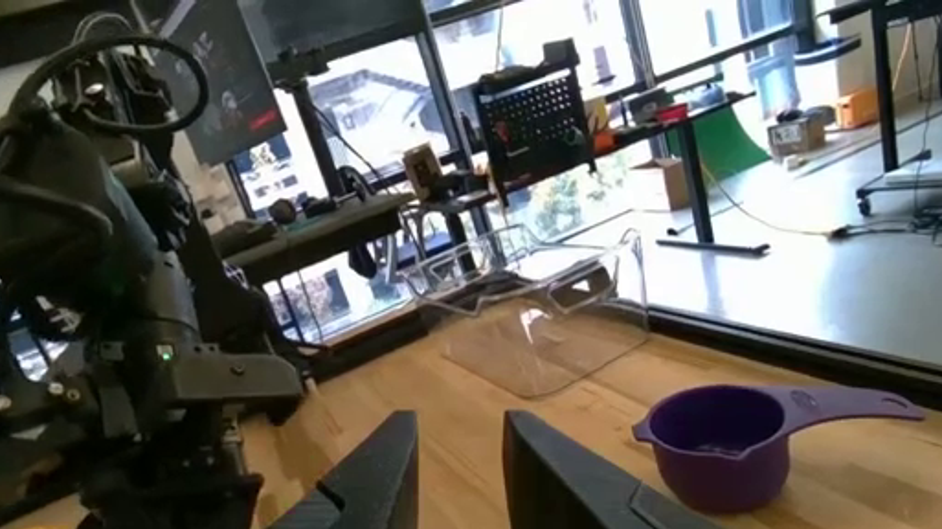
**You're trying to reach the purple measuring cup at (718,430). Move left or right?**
right

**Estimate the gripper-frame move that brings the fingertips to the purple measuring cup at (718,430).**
right 0.179 m, down 0.130 m, forward 0.225 m

